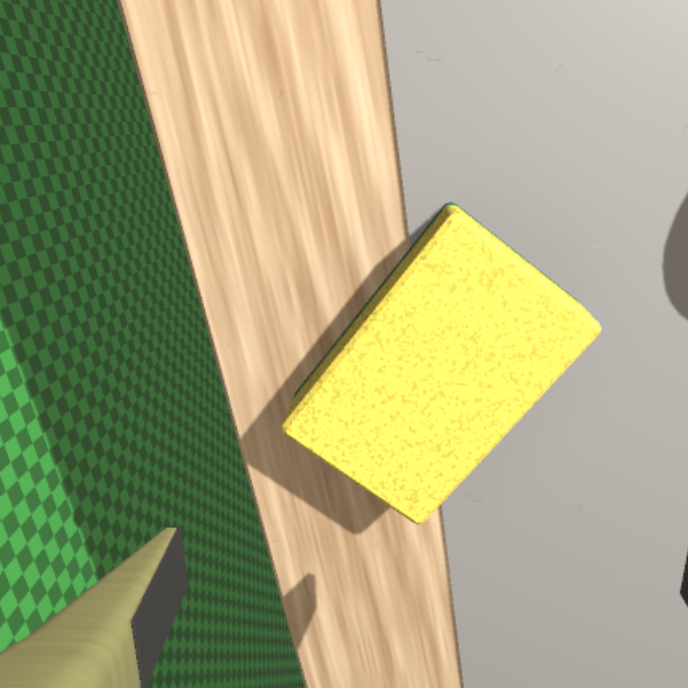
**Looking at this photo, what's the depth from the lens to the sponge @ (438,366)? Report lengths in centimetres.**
22 cm

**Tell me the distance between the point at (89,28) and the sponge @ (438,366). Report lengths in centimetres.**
73 cm

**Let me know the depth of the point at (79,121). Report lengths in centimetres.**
71 cm

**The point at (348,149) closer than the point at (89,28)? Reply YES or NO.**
YES

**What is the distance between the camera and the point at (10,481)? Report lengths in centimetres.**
52 cm

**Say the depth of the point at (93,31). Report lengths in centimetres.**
78 cm

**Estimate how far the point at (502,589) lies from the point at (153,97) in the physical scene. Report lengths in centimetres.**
24 cm

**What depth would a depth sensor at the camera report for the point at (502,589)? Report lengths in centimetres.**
29 cm

